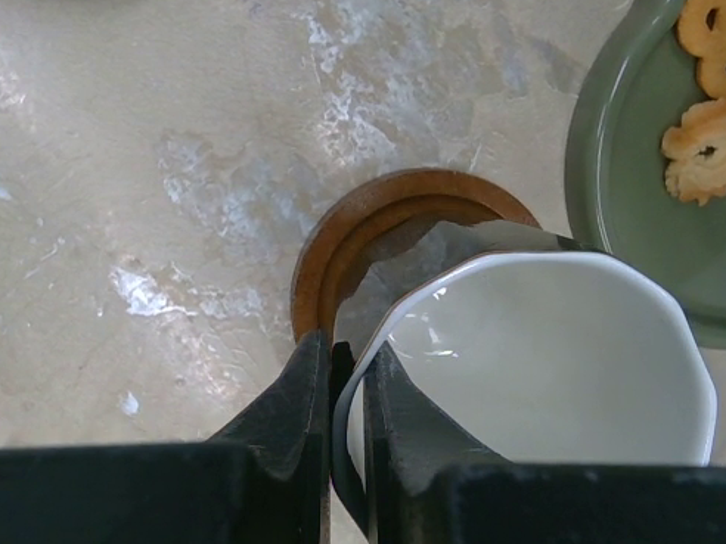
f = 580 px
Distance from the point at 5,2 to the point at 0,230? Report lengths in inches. 3.2 in
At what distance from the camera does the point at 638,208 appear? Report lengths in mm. 241 mm
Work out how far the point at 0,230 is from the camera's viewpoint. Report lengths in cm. 21.4 cm
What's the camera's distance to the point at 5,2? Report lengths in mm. 196 mm
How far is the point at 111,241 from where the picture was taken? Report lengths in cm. 22.0 cm
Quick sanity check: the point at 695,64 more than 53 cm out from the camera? no
